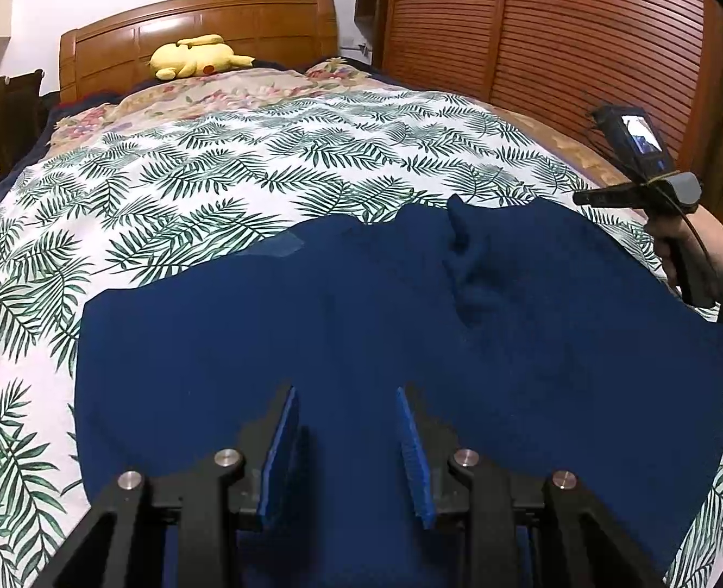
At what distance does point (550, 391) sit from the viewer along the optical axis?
0.165m

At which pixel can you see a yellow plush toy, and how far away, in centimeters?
[195, 56], 102.8 centimeters

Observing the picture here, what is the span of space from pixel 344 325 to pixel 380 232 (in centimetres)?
11.2

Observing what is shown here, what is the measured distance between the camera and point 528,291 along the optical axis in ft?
0.787

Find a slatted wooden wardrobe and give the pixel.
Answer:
(570, 29)

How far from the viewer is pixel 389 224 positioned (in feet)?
0.965

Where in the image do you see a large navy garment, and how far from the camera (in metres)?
(407, 327), 0.203 metres

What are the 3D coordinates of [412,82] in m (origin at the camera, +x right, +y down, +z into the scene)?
(0.228, -0.919, 1.233)

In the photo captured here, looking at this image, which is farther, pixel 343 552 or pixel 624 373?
pixel 624 373

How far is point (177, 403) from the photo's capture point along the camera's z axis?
15.0 cm

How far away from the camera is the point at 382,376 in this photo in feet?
0.570

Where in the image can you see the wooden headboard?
[244,18]

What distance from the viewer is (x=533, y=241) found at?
28.9 centimetres

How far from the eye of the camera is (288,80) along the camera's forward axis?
3.653ft

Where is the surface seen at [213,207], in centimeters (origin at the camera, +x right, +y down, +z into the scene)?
(-16.2, -9.7, 33.5)

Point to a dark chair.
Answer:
(16, 110)

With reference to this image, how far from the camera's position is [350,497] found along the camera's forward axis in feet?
0.402

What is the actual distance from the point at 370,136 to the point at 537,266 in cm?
39.7

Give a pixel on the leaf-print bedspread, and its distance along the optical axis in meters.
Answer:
(189, 192), 0.364 meters

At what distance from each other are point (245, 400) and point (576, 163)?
26.82 inches

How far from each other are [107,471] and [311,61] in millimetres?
1848

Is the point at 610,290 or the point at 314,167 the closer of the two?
the point at 610,290

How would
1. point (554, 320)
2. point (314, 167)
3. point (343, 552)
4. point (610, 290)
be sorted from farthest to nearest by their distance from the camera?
point (314, 167) > point (610, 290) > point (554, 320) > point (343, 552)
